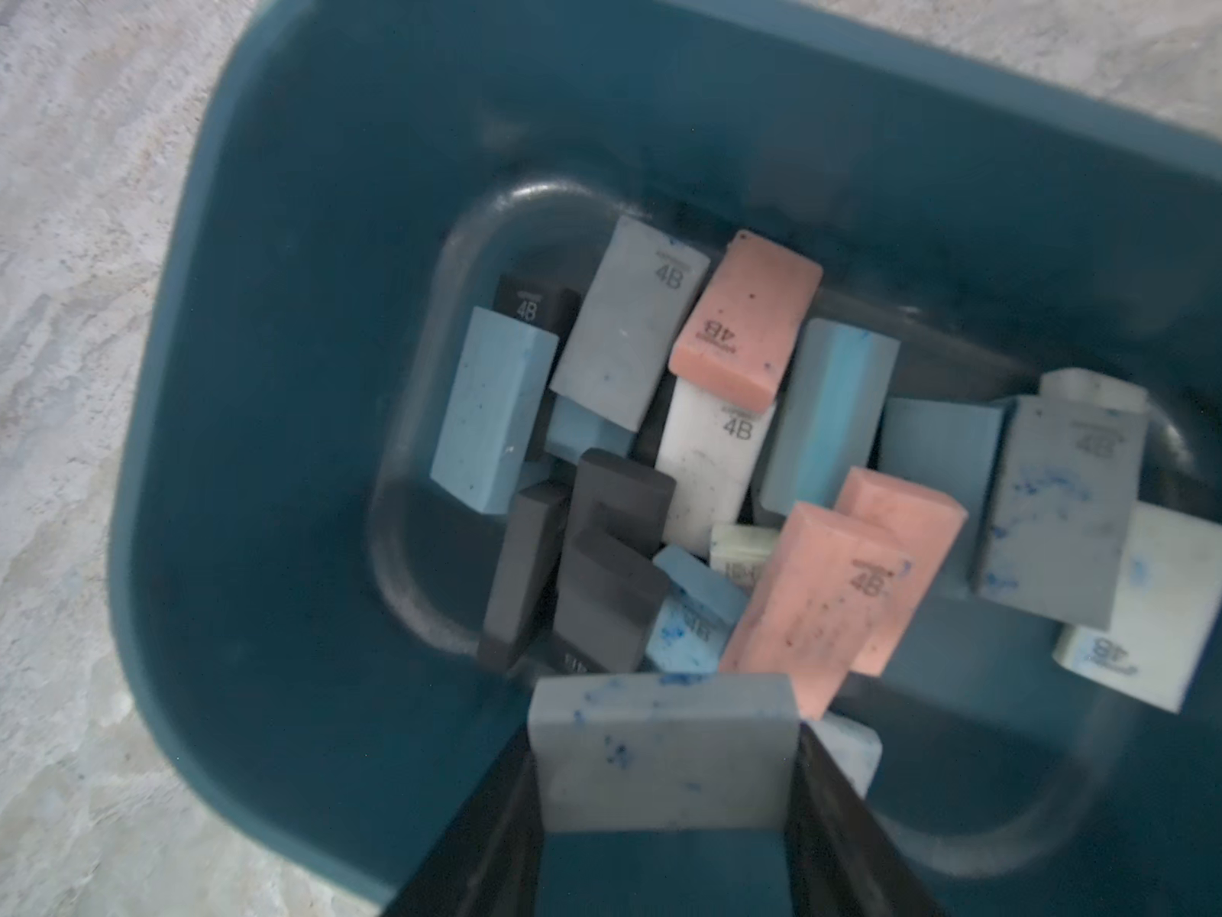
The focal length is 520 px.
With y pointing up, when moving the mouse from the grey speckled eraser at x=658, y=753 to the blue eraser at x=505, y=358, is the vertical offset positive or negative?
positive
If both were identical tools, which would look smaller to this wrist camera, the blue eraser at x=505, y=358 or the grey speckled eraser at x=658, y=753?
the blue eraser
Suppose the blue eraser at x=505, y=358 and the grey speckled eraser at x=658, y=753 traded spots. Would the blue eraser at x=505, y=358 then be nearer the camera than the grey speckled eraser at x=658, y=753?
yes
